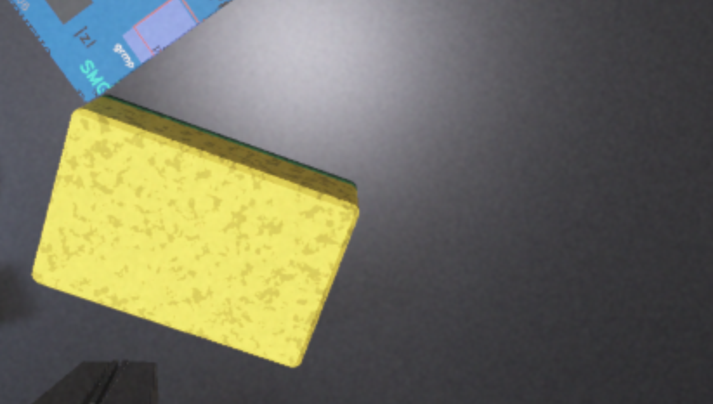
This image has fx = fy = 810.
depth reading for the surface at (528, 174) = 32.5 centimetres
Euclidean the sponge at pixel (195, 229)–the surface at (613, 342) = 18.3 centimetres
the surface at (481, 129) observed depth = 32.0 centimetres
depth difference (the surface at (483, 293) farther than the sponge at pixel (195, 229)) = 4.9 centimetres
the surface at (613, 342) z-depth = 34.6 centimetres
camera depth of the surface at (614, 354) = 34.8 centimetres
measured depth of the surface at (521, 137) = 32.1 centimetres
